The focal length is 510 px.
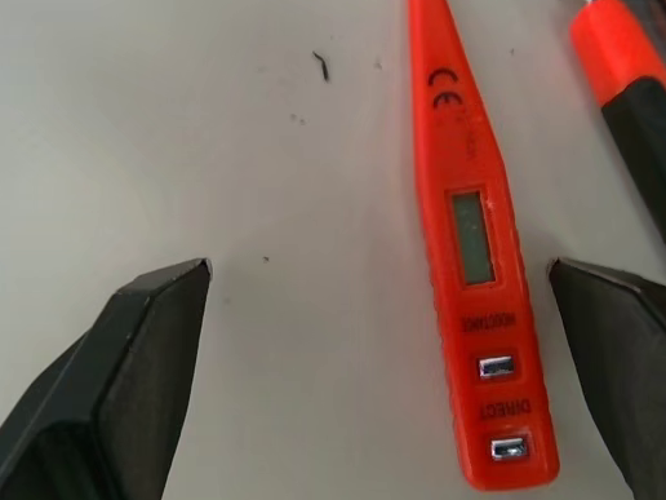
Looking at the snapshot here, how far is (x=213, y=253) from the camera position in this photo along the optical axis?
0.344 feet

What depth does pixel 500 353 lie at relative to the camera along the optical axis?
93 millimetres

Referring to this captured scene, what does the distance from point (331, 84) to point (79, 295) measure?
0.068m

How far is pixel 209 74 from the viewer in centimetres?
10.9

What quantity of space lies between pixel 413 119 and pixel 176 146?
0.050 m

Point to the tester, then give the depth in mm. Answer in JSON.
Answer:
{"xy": [470, 237], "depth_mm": 95}

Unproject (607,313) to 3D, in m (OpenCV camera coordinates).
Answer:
(0.044, 0.010, 0.080)

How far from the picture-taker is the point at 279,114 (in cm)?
10.6

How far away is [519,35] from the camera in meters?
0.103

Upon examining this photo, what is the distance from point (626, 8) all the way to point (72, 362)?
114mm

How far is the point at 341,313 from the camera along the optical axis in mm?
100

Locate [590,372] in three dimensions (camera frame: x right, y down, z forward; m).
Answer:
(0.044, 0.021, 0.085)

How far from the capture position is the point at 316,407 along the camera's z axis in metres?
0.098

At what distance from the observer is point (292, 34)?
0.107 meters

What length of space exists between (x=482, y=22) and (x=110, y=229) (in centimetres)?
8.8
